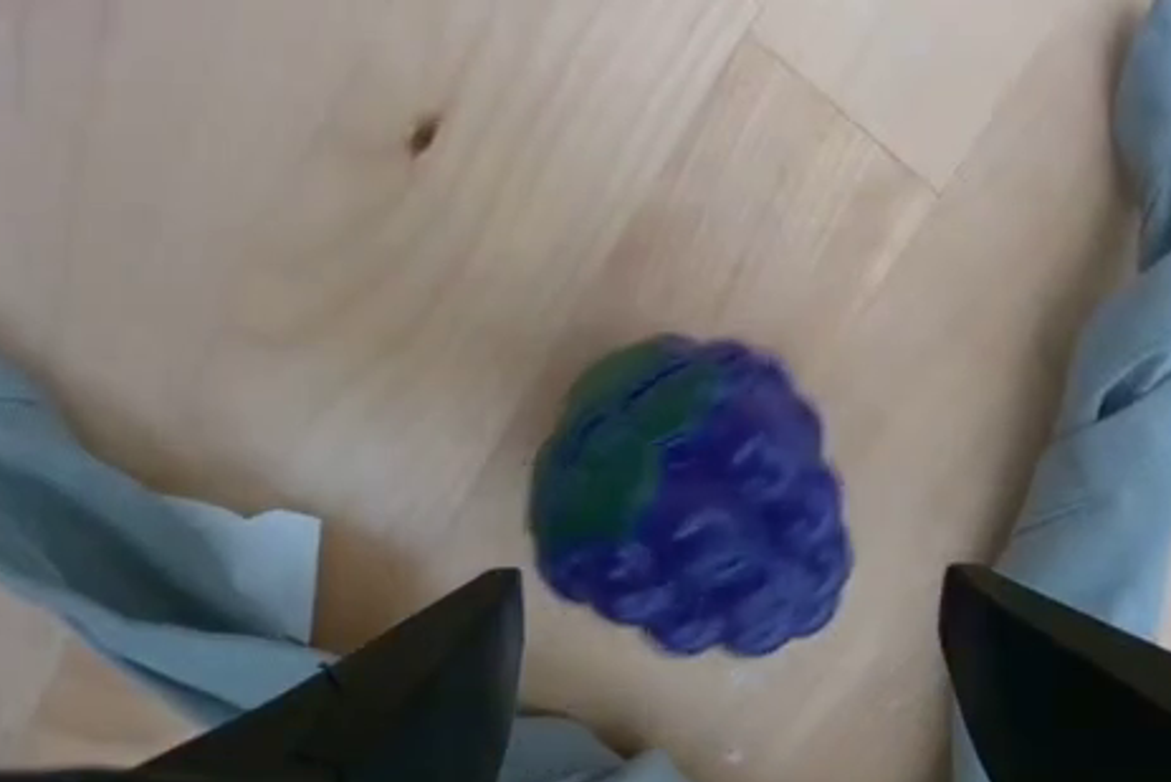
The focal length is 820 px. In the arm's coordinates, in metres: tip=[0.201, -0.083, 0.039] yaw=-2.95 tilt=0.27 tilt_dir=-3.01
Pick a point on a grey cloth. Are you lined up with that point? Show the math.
Grey cloth: pixel (79, 547)
Spot straight below the gripper: (725, 591)
Offset right in the picture: about -0.087 m
Offset up in the picture: about 0.002 m
Picture right, in the arm's axes = (cos(yaw), sin(yaw)) = (cos(-2.95), sin(-2.95)) = (-0.982, -0.190)
Picture up, in the arm's axes = (-sin(yaw), cos(yaw)) = (0.190, -0.982)
Move = offset right * picture right + offset up * picture up = -0.087 * (-0.982, -0.190) + 0.002 * (0.190, -0.982) = (0.086, 0.015) m
Goal = tip + move = (0.201, -0.083) + (0.086, 0.015) = (0.287, -0.068) m
Distance to move = sqrt(0.086^2 + 0.015^2) = 0.087 m
Lined up (within 0.02 m)? 0.087 >= 0.02, so no
